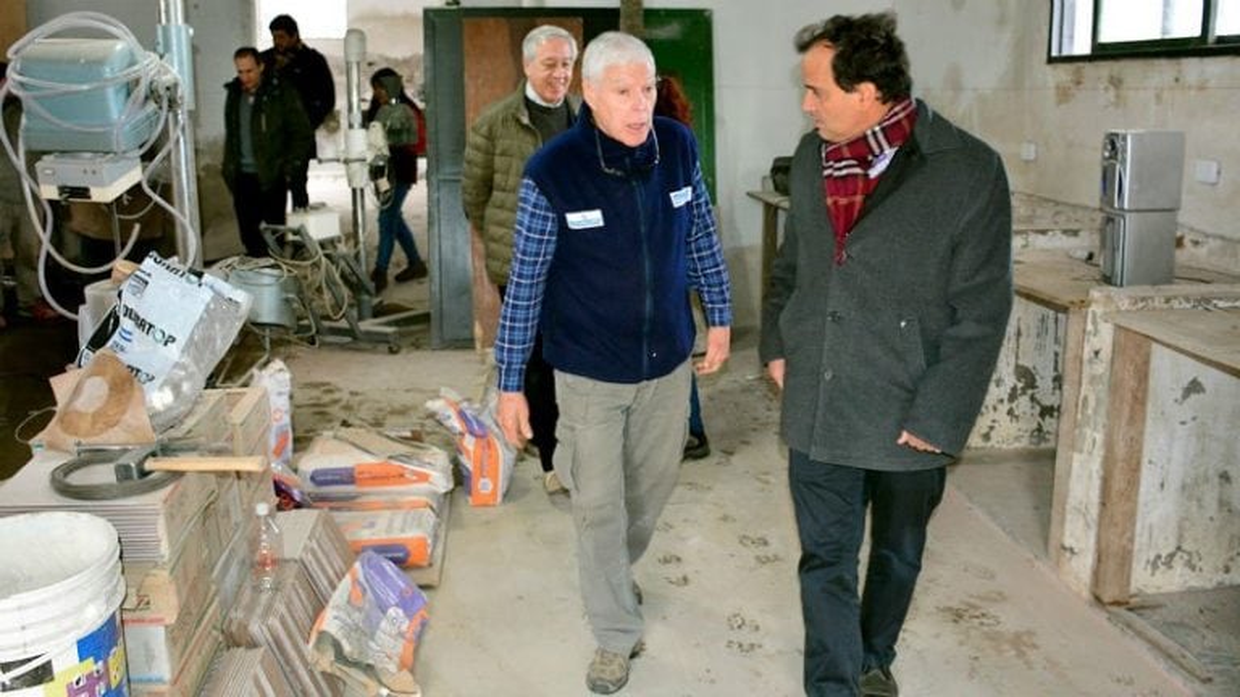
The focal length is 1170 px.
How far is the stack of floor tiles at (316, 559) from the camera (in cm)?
288.9
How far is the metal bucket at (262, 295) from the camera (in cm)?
526.2
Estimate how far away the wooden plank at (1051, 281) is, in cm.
331.6
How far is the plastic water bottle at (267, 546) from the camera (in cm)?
264.5
